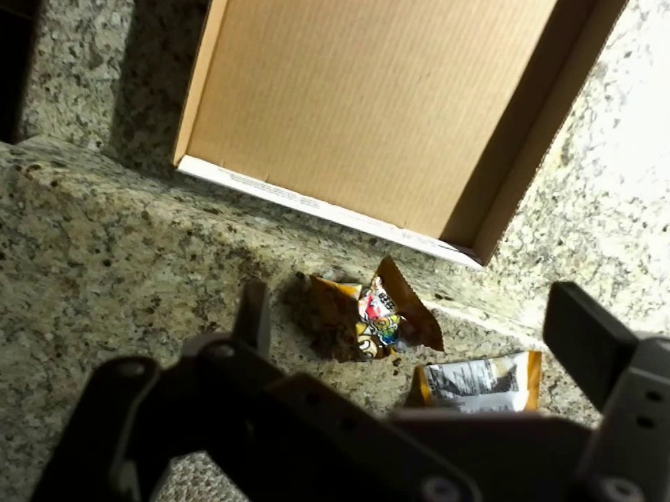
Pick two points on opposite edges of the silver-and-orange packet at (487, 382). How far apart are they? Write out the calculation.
Physical size ≈ 11.6 cm
Edge pixels: (413, 384), (540, 381)
Size in the image = √((540 − 413)² + (384 − 381)²) = 127 px
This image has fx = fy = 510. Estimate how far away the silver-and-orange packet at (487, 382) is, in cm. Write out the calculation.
Distance = focal length × physical size ÷ size in the image = 510 × 11.6 ÷ 127 = 46.6 cm
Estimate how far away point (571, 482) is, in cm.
7.9
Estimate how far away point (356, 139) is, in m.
0.496
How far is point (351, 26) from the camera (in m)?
0.458
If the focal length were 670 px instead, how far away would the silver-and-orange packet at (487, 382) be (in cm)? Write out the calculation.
Distance = focal length × physical size ÷ size in the image = 670 × 11.6 ÷ 127 = 61.2 cm
